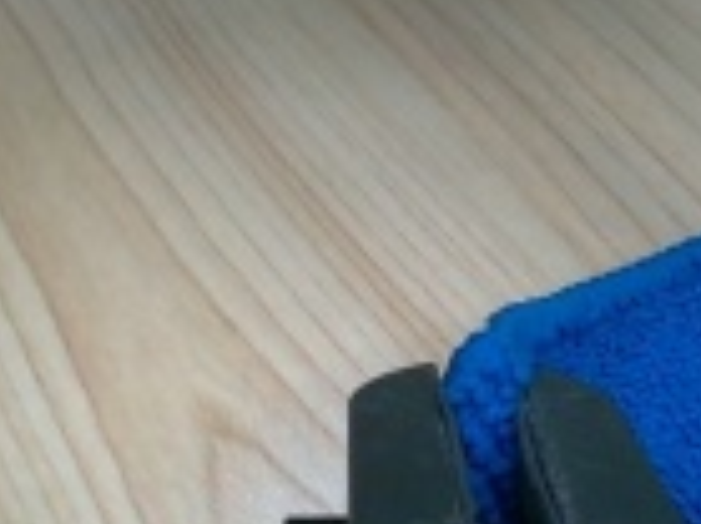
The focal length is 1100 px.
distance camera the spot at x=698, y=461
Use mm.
Depth: 124 mm.

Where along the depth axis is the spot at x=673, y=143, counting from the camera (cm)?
16.9 cm, roughly.

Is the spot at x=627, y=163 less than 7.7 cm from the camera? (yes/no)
no

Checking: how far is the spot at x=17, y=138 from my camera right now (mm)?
That's 172 mm.

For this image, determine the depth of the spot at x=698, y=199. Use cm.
It's about 16.2 cm away.

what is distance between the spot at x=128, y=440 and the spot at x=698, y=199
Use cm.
They're about 8.9 cm apart.

